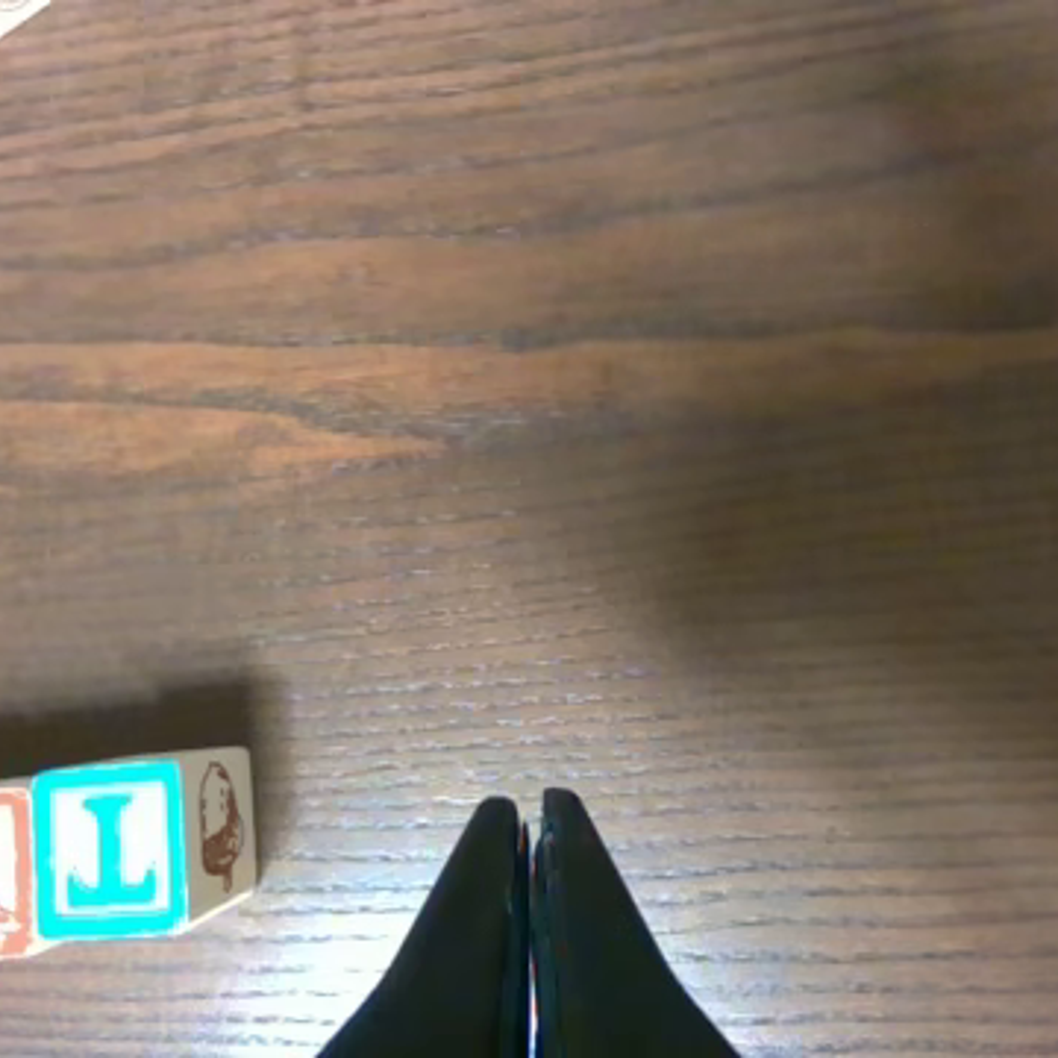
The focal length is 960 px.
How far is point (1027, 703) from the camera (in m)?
0.176
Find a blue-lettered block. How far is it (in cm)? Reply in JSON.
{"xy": [104, 806], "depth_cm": 17.1}
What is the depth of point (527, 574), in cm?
19.5
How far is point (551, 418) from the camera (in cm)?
19.9
